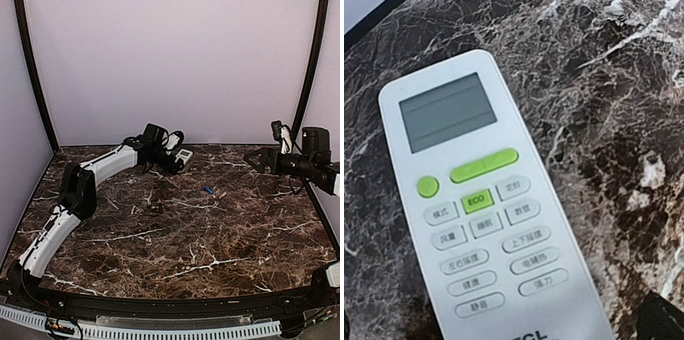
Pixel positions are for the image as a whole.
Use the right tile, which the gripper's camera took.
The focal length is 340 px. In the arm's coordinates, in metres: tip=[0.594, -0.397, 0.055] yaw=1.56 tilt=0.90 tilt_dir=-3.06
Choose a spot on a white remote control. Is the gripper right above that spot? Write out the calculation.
White remote control: at (489, 218)
Going straight down, the gripper lands at: (499, 319)
Error right in the picture ≈ -0.002 m
Error up in the picture ≈ 0.035 m
Picture right, in the arm's axes = (cos(yaw), sin(yaw)) = (cos(1.56), sin(1.56)) = (0.011, 1.000)
Picture up, in the arm's axes = (-sin(yaw), cos(yaw)) = (-1.000, 0.011)
Move = error right * picture right + error up * picture up = -0.002 * (0.011, 1.000) + 0.035 * (-1.000, 0.011) = (-0.035, -0.002) m
Target = tip + move = (0.594, -0.397) + (-0.035, -0.002) = (0.559, -0.399) m
Length of the move = sqrt((-0.035)^2 + (-0.002)^2) = 0.035 m
Lined up (within 0.02 m)? 0.035 >= 0.02, so no
